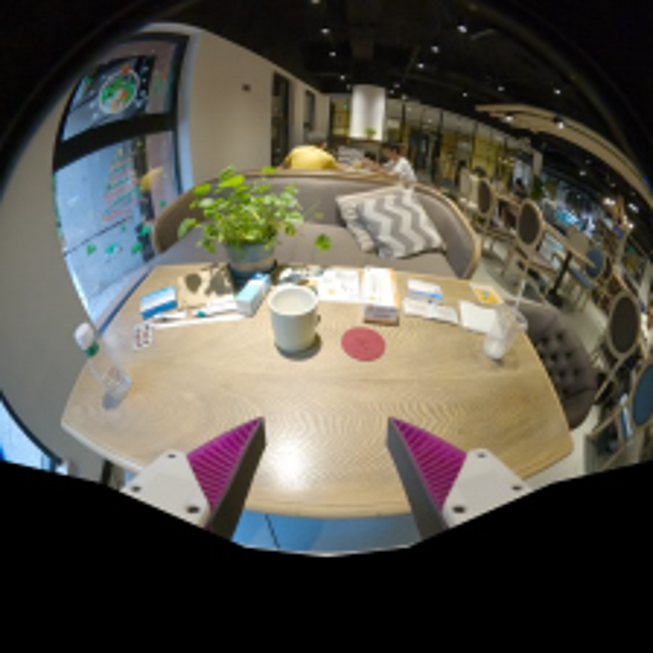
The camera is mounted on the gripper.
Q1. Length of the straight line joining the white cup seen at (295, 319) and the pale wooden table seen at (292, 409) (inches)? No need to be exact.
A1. approx. 6in

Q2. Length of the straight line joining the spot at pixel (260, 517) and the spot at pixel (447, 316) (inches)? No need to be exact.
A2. approx. 38in

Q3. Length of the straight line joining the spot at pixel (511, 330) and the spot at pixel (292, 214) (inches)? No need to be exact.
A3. approx. 21in

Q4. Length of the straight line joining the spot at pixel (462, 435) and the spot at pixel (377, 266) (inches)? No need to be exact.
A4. approx. 37in

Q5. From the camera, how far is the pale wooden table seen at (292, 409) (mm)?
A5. approx. 391mm

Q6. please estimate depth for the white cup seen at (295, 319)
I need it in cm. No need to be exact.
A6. approx. 42cm

